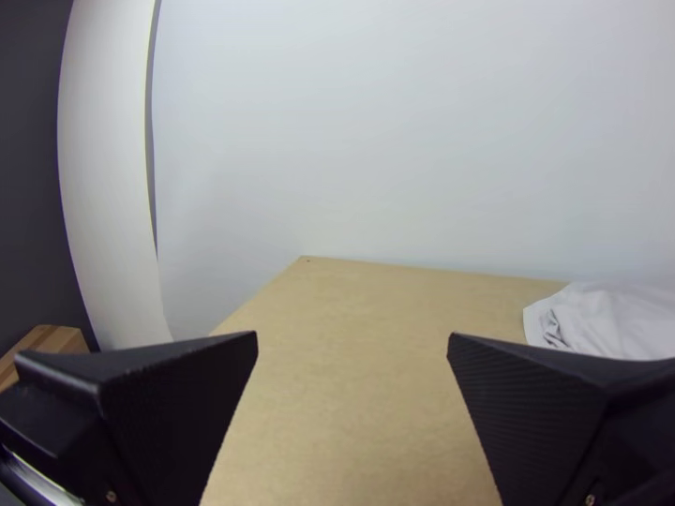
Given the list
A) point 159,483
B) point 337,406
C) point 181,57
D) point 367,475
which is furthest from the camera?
point 181,57

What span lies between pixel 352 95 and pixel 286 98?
0.121 metres

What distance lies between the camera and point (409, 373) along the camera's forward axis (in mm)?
292

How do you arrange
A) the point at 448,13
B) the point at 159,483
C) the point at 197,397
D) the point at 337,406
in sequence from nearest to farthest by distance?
the point at 159,483
the point at 197,397
the point at 337,406
the point at 448,13

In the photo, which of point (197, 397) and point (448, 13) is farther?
point (448, 13)

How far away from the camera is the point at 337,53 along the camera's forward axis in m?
0.489

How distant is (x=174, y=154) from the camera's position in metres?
0.628

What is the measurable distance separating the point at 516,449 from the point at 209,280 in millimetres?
721

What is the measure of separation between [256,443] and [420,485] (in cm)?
12.4

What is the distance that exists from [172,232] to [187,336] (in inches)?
11.26

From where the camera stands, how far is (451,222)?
530 mm

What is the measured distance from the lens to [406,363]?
0.309 meters

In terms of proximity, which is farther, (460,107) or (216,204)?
(216,204)

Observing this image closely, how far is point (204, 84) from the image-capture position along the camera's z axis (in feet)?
1.852

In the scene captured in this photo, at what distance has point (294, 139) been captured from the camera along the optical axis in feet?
1.817

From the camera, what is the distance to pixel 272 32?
0.501m

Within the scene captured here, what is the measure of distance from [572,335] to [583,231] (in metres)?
0.286

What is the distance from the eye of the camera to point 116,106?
65.3 cm

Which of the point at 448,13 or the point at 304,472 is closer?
the point at 304,472

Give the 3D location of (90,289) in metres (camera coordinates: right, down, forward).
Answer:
(-0.884, 0.125, 0.904)

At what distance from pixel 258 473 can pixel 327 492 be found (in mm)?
50

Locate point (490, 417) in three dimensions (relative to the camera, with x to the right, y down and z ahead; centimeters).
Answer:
(4.2, 4.6, 7.5)

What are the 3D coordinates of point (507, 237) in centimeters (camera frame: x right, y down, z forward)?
(29.6, -2.8, 51.1)
